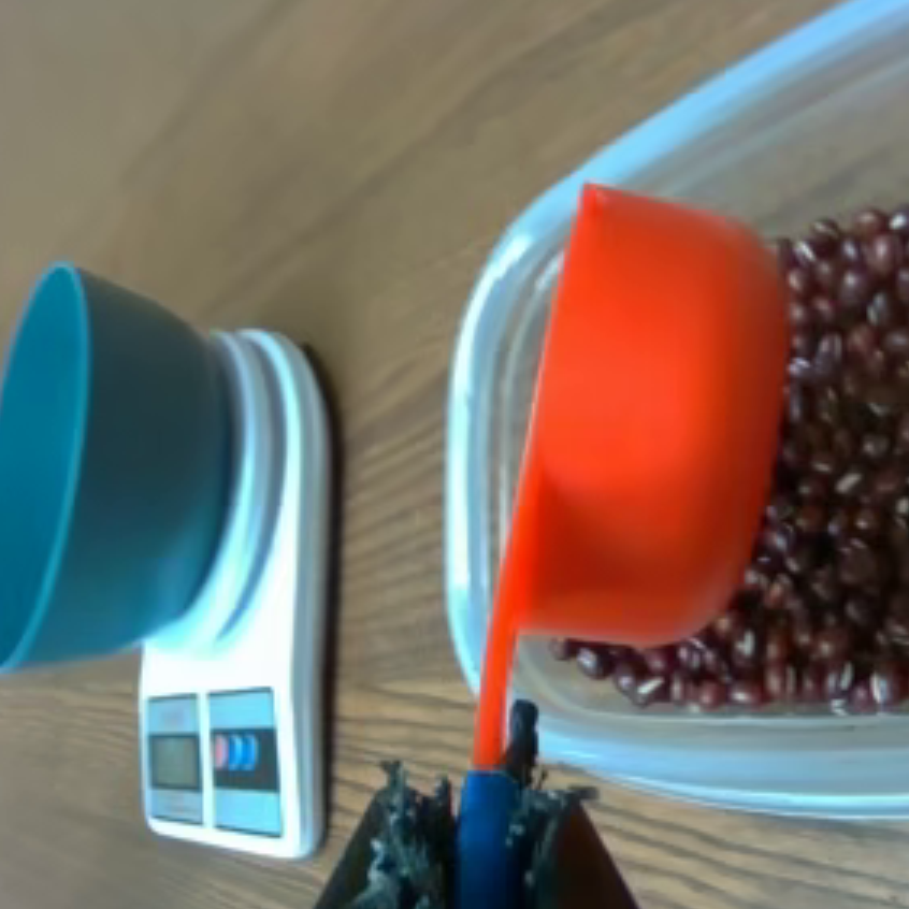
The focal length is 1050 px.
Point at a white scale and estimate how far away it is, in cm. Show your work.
Position in the image: (236, 662)
Edges: (229, 845), (241, 332)
Apparent size = √((241 − 229)² + (845 − 332)²) = 513 px
Actual size ≈ 20.9 cm
Distance = focal length × actual size ÷ apparent size = 1050 × 20.9 ÷ 513 = 42.8 cm
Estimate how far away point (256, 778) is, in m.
0.40
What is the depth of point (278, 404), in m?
0.42
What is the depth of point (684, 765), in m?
0.17
